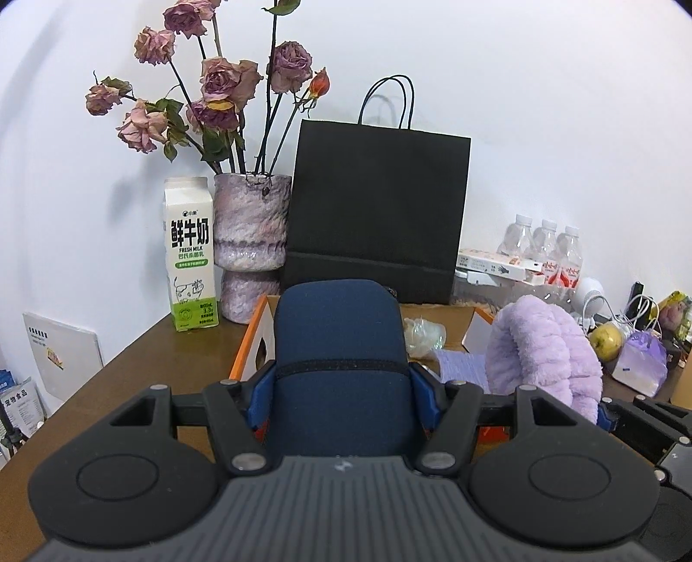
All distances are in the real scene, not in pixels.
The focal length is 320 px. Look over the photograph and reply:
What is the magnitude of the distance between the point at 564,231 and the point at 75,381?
1395mm

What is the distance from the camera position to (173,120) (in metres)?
0.411

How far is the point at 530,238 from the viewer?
546mm

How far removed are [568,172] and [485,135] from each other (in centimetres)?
20.4

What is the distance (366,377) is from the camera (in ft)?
0.421

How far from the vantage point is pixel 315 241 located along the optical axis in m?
0.474

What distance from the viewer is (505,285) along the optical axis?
18.52 inches

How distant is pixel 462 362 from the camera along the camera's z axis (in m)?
0.374

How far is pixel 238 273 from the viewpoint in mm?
494

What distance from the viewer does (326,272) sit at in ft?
1.590

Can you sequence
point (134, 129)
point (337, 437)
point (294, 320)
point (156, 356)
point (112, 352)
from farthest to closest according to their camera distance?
point (112, 352) → point (156, 356) → point (134, 129) → point (294, 320) → point (337, 437)

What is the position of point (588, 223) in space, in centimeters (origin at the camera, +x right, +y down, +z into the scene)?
(52.5, -13.9, 54.0)

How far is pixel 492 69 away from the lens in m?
0.465

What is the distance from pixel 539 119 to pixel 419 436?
2.117 feet

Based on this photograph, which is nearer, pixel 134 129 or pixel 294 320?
pixel 294 320

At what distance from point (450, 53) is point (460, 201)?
316 mm

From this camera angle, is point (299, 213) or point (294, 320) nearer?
point (294, 320)

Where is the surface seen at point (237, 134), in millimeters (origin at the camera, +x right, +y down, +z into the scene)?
(-150, -215, 400)

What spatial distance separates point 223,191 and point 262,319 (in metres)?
0.206

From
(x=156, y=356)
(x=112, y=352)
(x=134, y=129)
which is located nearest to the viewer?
(x=134, y=129)

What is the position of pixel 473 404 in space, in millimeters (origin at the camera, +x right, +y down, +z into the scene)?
(38, 35, 86)

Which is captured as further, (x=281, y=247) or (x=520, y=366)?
(x=281, y=247)

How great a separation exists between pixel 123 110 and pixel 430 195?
67.4 centimetres
